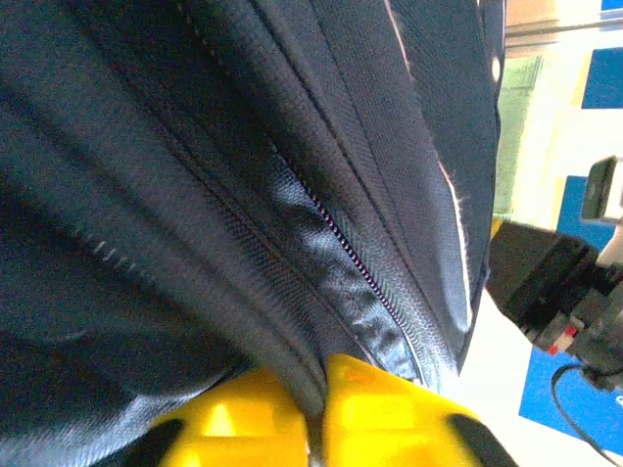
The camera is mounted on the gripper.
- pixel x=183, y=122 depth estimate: 61 millimetres
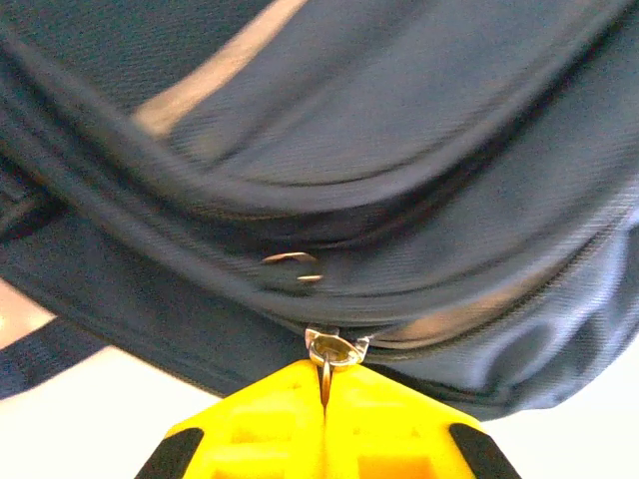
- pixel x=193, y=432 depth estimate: 62 millimetres
